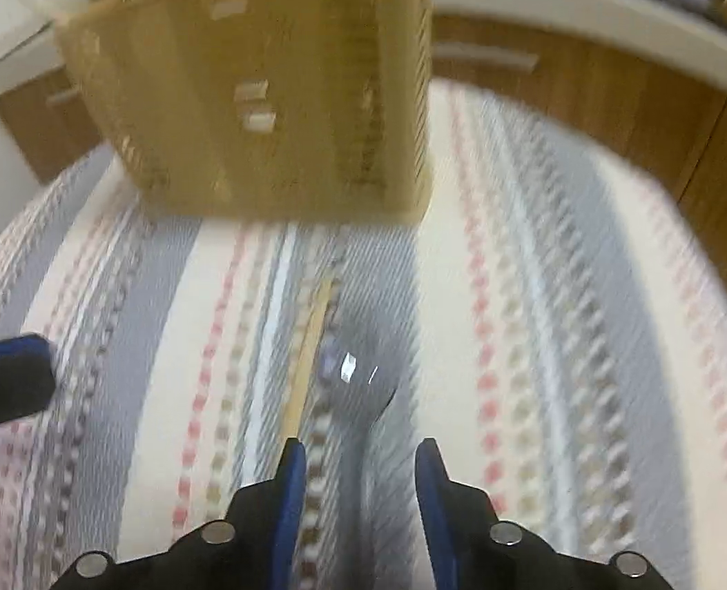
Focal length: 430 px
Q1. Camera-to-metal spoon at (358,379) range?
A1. 7.0 inches.

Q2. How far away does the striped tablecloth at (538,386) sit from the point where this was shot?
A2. Around 6.6 inches.

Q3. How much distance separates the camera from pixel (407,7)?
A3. 5.1 inches.

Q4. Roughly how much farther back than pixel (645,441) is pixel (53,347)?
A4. It's 2.2 inches deeper.

